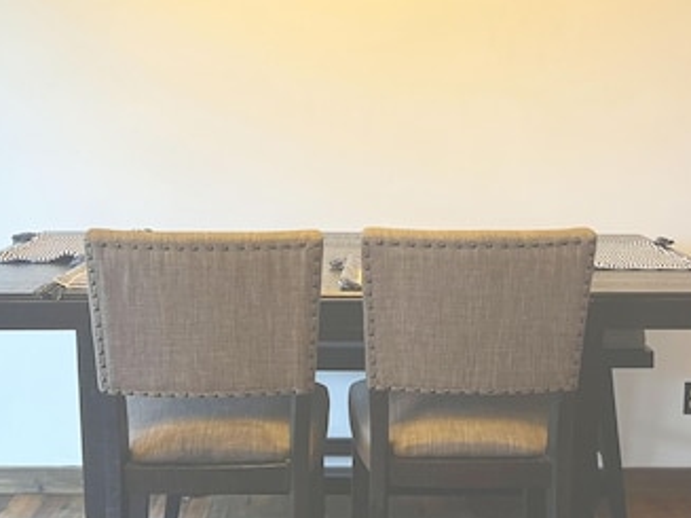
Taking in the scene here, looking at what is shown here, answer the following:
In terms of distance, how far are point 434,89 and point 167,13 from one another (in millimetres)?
917

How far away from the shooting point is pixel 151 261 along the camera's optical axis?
1.91 metres

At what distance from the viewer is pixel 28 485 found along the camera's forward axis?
10.8 feet

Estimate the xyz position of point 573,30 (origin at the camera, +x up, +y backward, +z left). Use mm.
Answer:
(756, -3055, -757)

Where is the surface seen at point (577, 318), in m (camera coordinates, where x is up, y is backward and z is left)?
(-0.12, -1.98, -0.49)

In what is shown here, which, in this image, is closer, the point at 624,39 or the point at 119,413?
the point at 119,413

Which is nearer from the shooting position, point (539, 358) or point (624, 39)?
point (539, 358)

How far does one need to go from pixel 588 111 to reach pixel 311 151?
934mm

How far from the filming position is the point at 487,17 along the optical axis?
3043 mm

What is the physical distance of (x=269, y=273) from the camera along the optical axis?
6.31 feet

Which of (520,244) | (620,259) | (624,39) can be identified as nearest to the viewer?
(520,244)

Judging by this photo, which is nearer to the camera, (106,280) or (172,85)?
(106,280)

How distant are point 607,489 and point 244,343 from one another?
57.0 inches

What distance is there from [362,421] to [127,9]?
5.32ft

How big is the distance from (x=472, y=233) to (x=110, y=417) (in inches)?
34.6

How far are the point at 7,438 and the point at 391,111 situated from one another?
1.72 m

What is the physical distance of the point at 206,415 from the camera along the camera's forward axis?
2158 millimetres

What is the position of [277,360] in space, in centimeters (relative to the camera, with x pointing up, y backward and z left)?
(-21, -199, 14)

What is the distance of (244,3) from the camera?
9.97 feet

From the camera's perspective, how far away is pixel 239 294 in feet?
6.34

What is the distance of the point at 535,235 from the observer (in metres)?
1.92

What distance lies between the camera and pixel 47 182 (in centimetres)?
313

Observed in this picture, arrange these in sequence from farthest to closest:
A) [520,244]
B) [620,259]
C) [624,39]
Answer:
[624,39], [620,259], [520,244]
